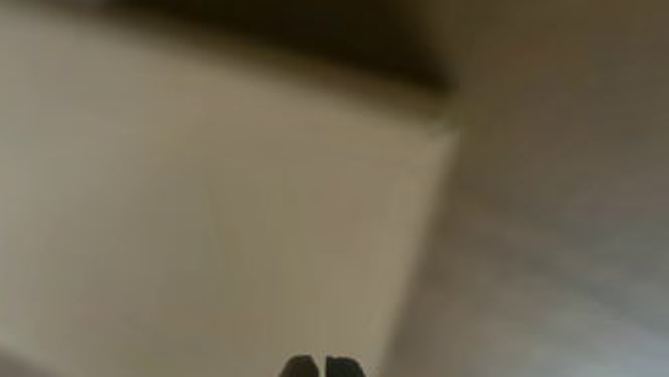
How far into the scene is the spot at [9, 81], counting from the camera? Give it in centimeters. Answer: The spot at [9, 81] lies at roughly 23.9 centimeters from the camera.
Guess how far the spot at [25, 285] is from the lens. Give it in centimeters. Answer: The camera is separated from the spot at [25, 285] by 25.5 centimeters.
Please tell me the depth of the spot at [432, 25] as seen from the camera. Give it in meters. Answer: The distance from the camera to the spot at [432, 25] is 0.297 meters.
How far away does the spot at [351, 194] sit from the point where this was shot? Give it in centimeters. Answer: From the lens, the spot at [351, 194] is about 21.7 centimeters away.
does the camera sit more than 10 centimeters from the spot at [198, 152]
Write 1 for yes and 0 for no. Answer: 1
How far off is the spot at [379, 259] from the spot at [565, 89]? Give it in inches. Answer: The distance of the spot at [565, 89] from the spot at [379, 259] is about 5.2 inches.
